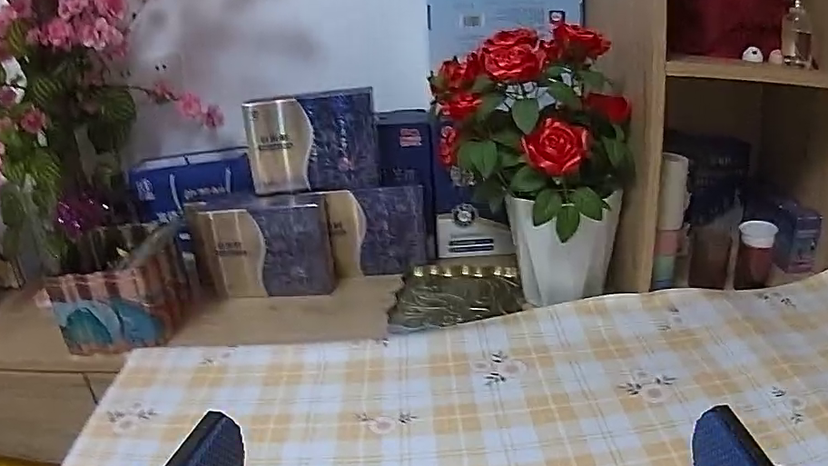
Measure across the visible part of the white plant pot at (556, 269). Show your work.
Actual size ≈ 14.1 cm
Opposite edges: (516, 252), (611, 247)
Size in pixels = √((611 − 516)² + (252 − 247)²) = 95 px
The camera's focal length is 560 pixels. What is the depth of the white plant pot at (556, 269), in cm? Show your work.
Distance from the camera = focal length × actual size / size in pixels = 560 × 14.1 / 95 = 83.1 cm
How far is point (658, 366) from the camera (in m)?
0.662
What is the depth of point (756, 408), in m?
0.569
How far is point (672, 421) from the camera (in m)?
0.564
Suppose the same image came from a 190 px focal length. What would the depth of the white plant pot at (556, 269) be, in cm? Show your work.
Distance from the camera = focal length × actual size / size in pixels = 190 × 14.1 / 95 = 28.2 cm
